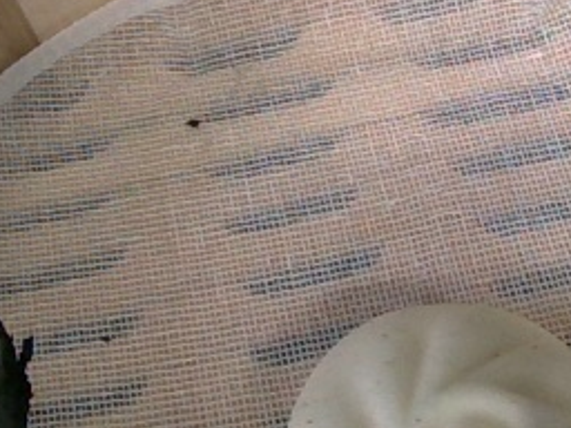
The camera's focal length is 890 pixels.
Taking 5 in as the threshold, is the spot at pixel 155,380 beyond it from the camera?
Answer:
yes
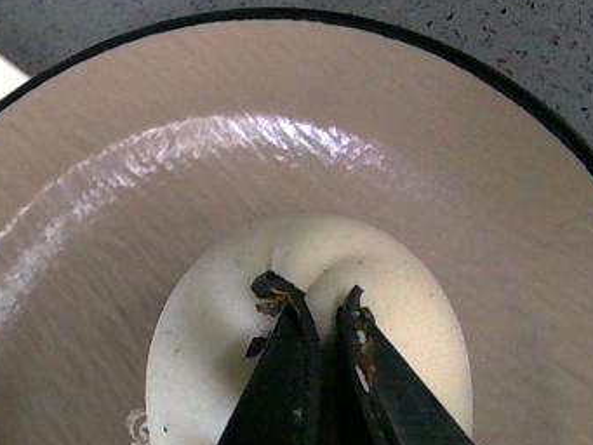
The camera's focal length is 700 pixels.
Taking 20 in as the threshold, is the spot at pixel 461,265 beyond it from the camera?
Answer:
no
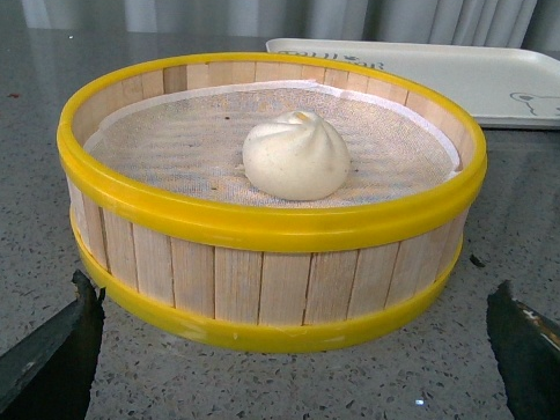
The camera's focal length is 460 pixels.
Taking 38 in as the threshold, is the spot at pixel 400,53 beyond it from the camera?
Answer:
no
